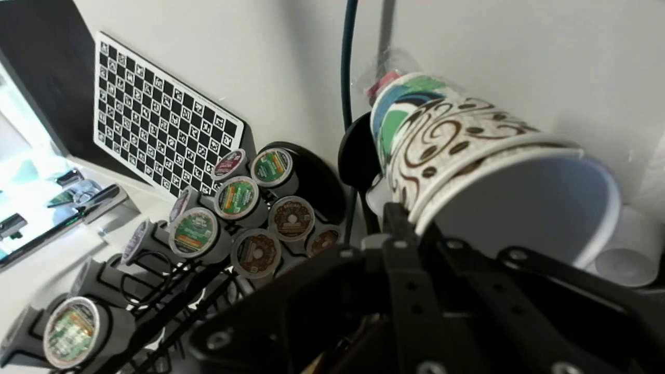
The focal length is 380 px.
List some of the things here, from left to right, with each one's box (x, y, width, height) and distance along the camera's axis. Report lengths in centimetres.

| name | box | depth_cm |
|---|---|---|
| coffee pod | [43, 297, 93, 72] | 30.7 |
| coffee pod | [70, 257, 91, 51] | 34.0 |
| black and white calibration board | [95, 32, 150, 164] | 58.3 |
| coffee pod | [120, 219, 62, 55] | 37.2 |
| coffee pod | [168, 207, 63, 57] | 36.3 |
| coffee pod | [169, 186, 46, 36] | 40.6 |
| coffee pod | [211, 149, 38, 32] | 44.2 |
| coffee pod | [215, 176, 53, 52] | 39.9 |
| coffee pod | [231, 229, 51, 57] | 37.6 |
| coffee pod | [250, 148, 49, 49] | 43.4 |
| coffee pod | [268, 196, 48, 58] | 40.9 |
| coffee pod | [305, 224, 37, 33] | 45.1 |

